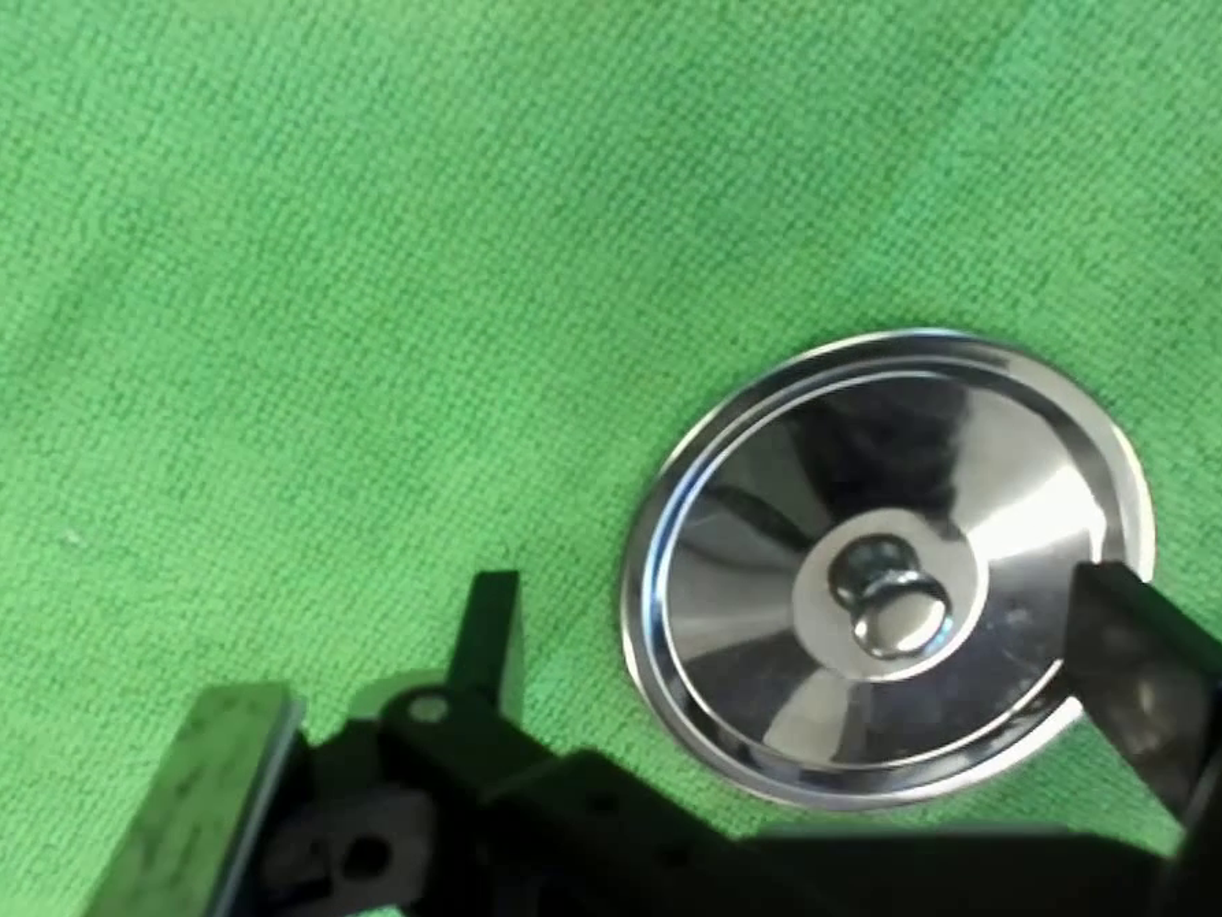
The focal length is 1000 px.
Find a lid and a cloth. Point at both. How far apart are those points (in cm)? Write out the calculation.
Lid: pixel (887, 497), depth ≈ 17.7 cm
Cloth: pixel (267, 292), depth ≈ 16.2 cm
Difference in the image plane ≈ 10.9 cm
Depth difference = 17.7 − 16.2 = 1.5 cm
Total distance = √(difference in the image plane² + depth difference²) = √(10.9² + 1.5²) = 11.0 cm
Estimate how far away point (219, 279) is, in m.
0.16
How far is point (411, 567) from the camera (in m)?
0.18
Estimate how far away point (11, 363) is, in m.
0.17
